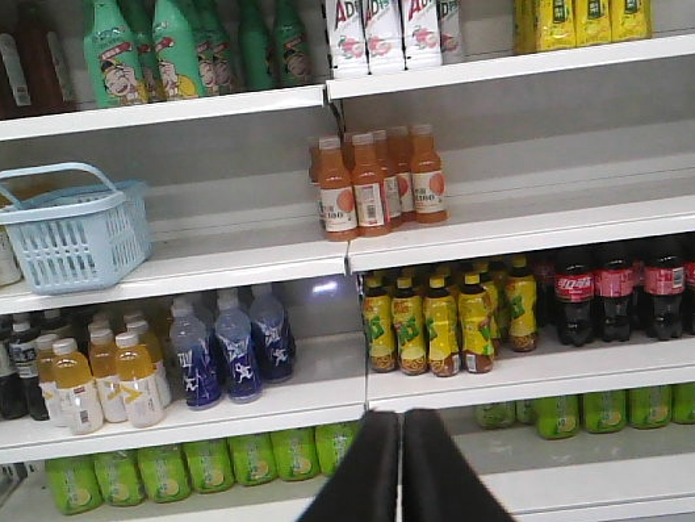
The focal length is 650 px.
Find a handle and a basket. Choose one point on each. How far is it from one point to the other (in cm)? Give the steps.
Handle: at (61, 167), depth ≈ 107.0 cm
Basket: at (80, 237), depth ≈ 109.3 cm
Gap across the image ≈ 11.4 cm
Depth gap = 109.3 − 107.0 = 2.3 cm
Distance = √(gap across the image² + depth gap²) = √(11.4² + 2.3²) = 11.6 cm
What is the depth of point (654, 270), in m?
1.31
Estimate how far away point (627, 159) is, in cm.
145.0
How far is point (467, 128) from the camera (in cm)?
143.0
